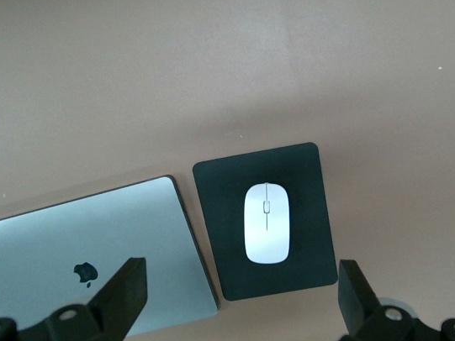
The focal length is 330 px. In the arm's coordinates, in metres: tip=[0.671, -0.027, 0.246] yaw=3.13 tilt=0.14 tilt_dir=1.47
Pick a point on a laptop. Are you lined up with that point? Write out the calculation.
Laptop: at (86, 250)
Where the gripper would land: (258, 147)
Gap right in the picture ~ -0.231 m
Gap up in the picture ~ -0.133 m
Picture right, in the arm's axes = (cos(yaw), sin(yaw)) = (cos(3.13), sin(3.13)) = (-1.000, 0.012)
Picture up, in the arm's axes = (-sin(yaw), cos(yaw)) = (-0.012, -1.000)
Move = gap right * picture right + gap up * picture up = -0.231 * (-1.000, 0.012) + (-0.133) * (-0.012, -1.000) = (0.233, 0.130) m
Target = tip + move = (0.671, -0.027) + (0.233, 0.130) = (0.904, 0.103) m
Length of the move = sqrt(0.233**2 + 0.130**2) = 0.267 m
Lined up (within 0.02 m)? 0.267 >= 0.02, so no
